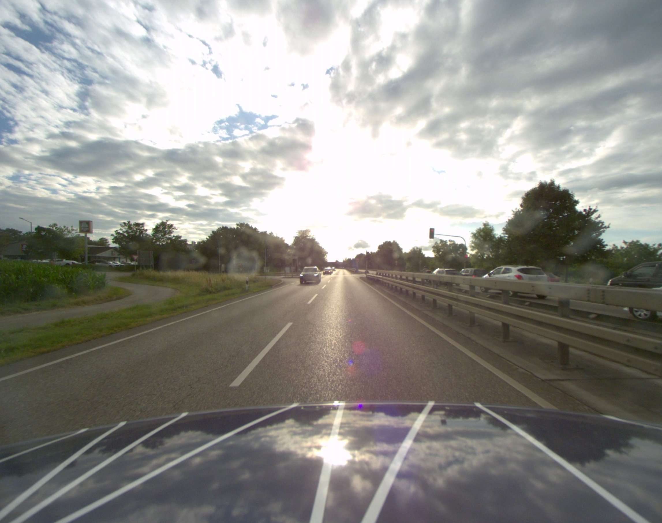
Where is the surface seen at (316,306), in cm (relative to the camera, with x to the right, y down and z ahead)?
(-61, 192, 1111)

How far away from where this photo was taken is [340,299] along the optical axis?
13315 millimetres

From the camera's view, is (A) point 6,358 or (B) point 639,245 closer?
(A) point 6,358

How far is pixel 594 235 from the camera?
2835 centimetres

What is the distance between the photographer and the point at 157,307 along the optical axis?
1321 cm

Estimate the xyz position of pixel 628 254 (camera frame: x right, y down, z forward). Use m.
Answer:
(69.75, -1.64, 58.39)

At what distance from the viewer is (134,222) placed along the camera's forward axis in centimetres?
6162

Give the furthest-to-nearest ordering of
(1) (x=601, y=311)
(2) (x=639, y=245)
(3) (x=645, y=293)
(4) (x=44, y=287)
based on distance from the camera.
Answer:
(2) (x=639, y=245)
(4) (x=44, y=287)
(3) (x=645, y=293)
(1) (x=601, y=311)

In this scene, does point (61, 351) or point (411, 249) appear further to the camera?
point (411, 249)

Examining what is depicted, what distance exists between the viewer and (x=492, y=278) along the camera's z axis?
14.6 meters

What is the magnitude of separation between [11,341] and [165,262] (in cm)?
6837

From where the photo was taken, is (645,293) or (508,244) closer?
(645,293)

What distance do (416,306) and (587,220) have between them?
97.3 ft

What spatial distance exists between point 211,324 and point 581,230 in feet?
119

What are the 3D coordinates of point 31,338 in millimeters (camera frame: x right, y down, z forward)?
(-7575, 1963, 6978)

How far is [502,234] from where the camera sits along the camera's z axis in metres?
30.7

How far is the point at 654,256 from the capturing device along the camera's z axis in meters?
56.0

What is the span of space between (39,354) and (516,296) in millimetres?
9289

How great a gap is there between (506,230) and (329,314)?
3076 cm

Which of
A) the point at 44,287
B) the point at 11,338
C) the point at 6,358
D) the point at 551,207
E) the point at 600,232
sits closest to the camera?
the point at 6,358

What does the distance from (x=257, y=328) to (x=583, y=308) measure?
688cm

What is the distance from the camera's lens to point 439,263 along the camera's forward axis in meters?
75.1

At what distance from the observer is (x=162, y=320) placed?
897 cm
